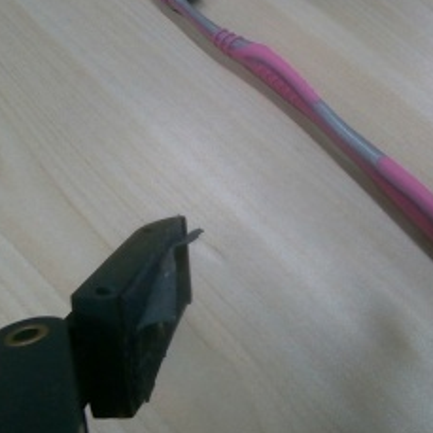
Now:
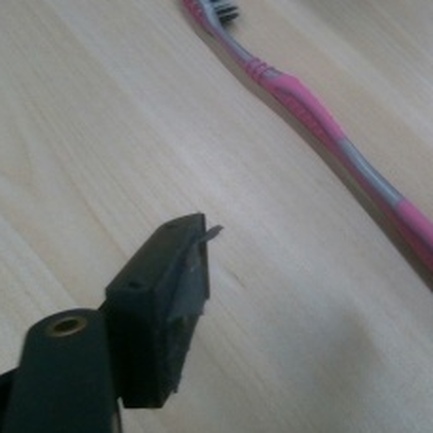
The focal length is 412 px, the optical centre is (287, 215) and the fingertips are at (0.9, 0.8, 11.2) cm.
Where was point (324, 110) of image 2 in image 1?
[297, 74]
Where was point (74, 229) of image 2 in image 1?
[48, 215]
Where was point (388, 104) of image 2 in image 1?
[364, 67]
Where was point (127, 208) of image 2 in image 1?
[102, 190]
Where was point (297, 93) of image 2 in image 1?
[268, 60]
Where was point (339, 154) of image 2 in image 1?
[316, 118]
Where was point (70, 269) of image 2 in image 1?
[46, 254]
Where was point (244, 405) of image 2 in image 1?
[245, 391]
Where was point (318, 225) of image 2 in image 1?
[300, 193]
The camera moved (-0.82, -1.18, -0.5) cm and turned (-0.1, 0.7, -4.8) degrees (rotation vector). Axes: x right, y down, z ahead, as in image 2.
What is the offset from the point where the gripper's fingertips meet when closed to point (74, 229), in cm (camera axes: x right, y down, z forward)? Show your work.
Same point in image 1: (48, 215)
Lens distortion: small
Without the rotation = (48, 215) rotated by (0.1, -0.7, 4.8) degrees = (42, 194)
Parallax in y = 194 - 229 = -35 px
Pixels from centre = 194 - 215 = -21 px
Depth = (focal length * move down - pixels from centre * move ahead) / parallax = (412 * (-1.18) - (-21) * (-0.5)) / (-35) = (-486.16 - 10.5) / (-35) = -496.66 / (-35) = 14.2 cm
Right of the camera = (x - centre x) * depth / focal length = (74 - 287) * 14.2 / 412 = -7.3 cm
Down from the camera = (y - centre y) * depth / focal length = (229 - 215) * 14.2 / 412 = 0.5 cm
From the fingertips = (right, down, depth) - fingertips = (-7.3, 0.5, 14.2) - (0.9, 0.8, 11.2) = (-8.2, -0.3, 3.0) cm
If I closed now, would that point be between the fingertips? no
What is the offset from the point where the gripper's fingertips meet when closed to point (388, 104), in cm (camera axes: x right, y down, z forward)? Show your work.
Same point in image 1: (364, 67)
Lens distortion: small
Without the rotation = (364, 67) rotated by (0.1, -0.7, 4.8) degrees = (371, 73)
Parallax in y = 73 - 104 = -31 px
Pixels from centre = 73 - 215 = -142 px
Depth = (focal length * move down - pixels from centre * move ahead) / parallax = (412 * (-1.18) - (-142) * (-0.5)) / (-31) = (-486.16 - 71) / (-31) = -557.16 / (-31) = 18.0 cm
Right of the camera = (x - centre x) * depth / focal length = (388 - 287) * 18.0 / 412 = 4.4 cm
Down from the camera = (y - centre y) * depth / focal length = (104 - 215) * 18.0 / 412 = -4.8 cm
From the fingertips = (right, down, depth) - fingertips = (4.4, -4.8, 18.0) - (0.9, 0.8, 11.2) = (3.5, -5.6, 6.8) cm
If I closed now, would that point be between the fingertips? no
